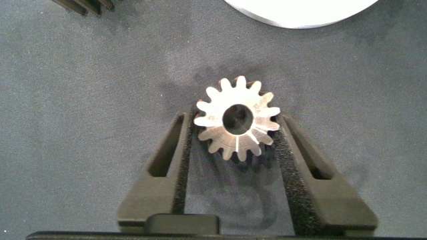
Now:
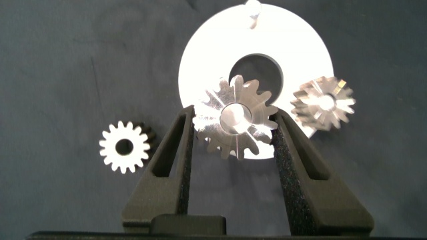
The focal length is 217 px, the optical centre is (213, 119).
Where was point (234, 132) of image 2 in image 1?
moved
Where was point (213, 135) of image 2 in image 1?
moved
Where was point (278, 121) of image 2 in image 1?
on the gripper
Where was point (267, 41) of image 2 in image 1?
out of view
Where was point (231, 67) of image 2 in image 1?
out of view
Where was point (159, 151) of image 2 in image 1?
on the gripper
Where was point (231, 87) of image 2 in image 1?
moved
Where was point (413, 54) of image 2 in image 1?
out of view
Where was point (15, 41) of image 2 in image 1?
out of view
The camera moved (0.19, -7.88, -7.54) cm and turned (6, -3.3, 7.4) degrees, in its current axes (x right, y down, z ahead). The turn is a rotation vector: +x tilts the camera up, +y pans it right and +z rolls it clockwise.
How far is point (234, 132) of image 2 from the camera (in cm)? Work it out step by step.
Same point in image 1: it moved, so can't triangulate
Depth by eye ≈ 10.7 cm
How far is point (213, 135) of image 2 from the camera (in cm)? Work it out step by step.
Same point in image 1: it moved, so can't triangulate
Depth by eye ≈ 10.8 cm
